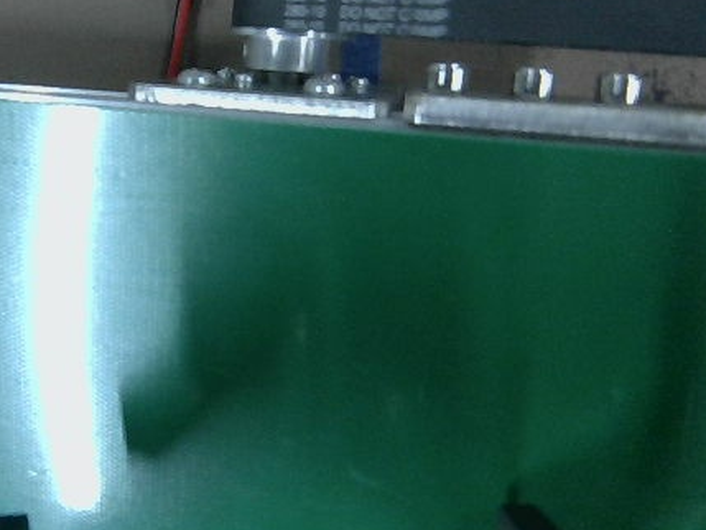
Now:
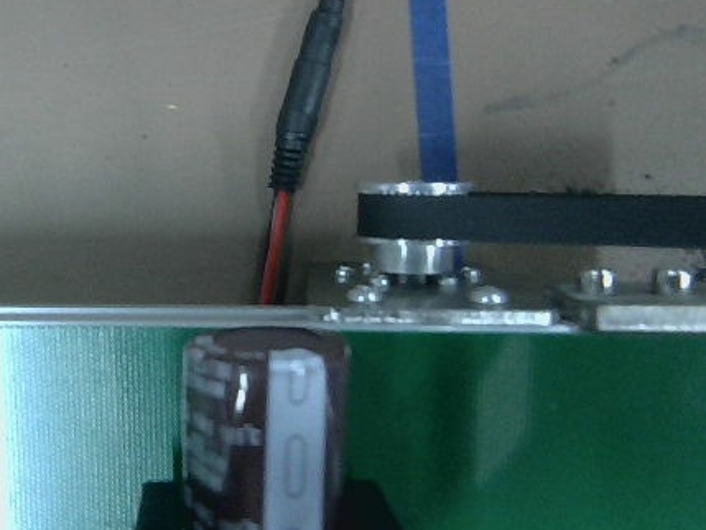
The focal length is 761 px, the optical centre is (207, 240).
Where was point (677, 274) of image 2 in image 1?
[537, 73]
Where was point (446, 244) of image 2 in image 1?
[319, 37]
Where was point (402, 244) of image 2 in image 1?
[272, 35]
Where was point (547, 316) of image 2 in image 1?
[372, 109]
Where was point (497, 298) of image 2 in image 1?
[332, 89]
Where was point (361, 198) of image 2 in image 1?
out of view
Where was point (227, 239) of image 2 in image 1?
[135, 40]
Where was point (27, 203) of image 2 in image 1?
out of view
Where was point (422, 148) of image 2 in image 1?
out of view
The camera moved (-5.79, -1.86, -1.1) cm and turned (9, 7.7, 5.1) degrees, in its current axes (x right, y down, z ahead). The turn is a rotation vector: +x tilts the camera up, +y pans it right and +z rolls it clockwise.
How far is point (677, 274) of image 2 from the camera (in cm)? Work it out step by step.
Same point in image 1: (537, 73)
Lens distortion: small
Corrected for the turn = (537, 73) rotated by (-9, -7.7, -5.1) degrees = (406, 178)
Disparity in x = 406 - 677 = -271 px
Pixels from centre = 406 - 207 = 199 px
Depth = (focal length * move right - pixels from centre * move ahead) / disparity = (761 * (-5.79) - 199 * (-1.1)) / (-271) = (-4406.19 - (-218.9)) / (-271) = -4187.29 / (-271) = 15.5 cm
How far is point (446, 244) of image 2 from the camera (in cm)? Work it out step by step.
Same point in image 1: (319, 37)
Lens distortion: small
Corrected for the turn = (319, 37) rotated by (-9, -7.7, -5.1) degrees = (202, 158)
Disparity in x = 202 - 446 = -244 px
Pixels from centre = 202 - 207 = -5 px
Depth = (focal length * move right - pixels from centre * move ahead) / disparity = (761 * (-5.79) - (-5) * (-1.1)) / (-244) = (-4406.19 - 5.5) / (-244) = -4411.69 / (-244) = 18.1 cm
